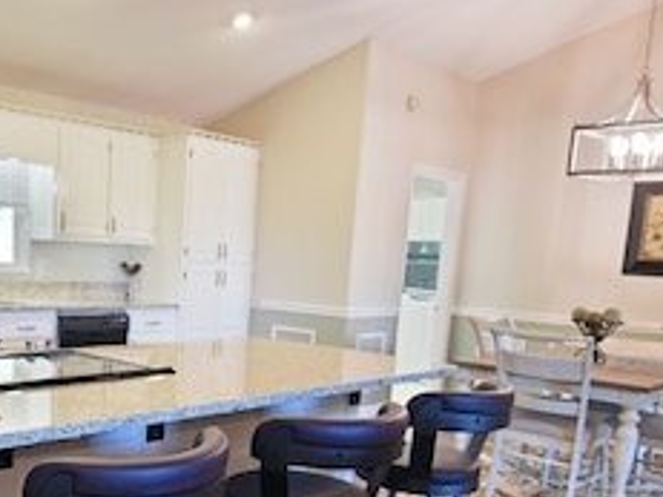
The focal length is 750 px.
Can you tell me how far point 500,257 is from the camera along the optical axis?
6383 millimetres

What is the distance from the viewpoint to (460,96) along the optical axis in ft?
21.0

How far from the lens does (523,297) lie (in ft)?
20.5

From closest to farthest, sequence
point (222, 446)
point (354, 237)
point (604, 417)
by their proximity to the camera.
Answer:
point (222, 446)
point (604, 417)
point (354, 237)

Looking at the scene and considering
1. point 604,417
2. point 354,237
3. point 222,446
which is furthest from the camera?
point 354,237

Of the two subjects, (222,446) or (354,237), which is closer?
(222,446)

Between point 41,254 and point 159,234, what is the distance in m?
0.85

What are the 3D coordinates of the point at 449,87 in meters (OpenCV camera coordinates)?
(0.78, -1.13, 6.26)

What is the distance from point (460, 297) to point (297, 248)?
63.6 inches

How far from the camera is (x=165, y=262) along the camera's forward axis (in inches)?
208

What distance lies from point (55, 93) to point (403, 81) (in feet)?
7.84

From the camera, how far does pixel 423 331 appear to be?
23.2ft

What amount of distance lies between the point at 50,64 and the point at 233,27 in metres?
1.13

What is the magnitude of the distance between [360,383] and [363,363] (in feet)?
1.11

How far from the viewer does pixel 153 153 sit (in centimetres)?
536

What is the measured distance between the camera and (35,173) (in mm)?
4797

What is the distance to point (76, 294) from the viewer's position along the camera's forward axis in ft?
16.9

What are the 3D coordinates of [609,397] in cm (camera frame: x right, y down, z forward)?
(124, 73, 378)

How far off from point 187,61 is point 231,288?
5.40ft

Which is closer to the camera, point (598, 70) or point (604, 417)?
point (604, 417)

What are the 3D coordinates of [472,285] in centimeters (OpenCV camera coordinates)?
(105, 36, 650)

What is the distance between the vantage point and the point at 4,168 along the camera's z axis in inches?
184

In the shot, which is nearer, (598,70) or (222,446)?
(222,446)
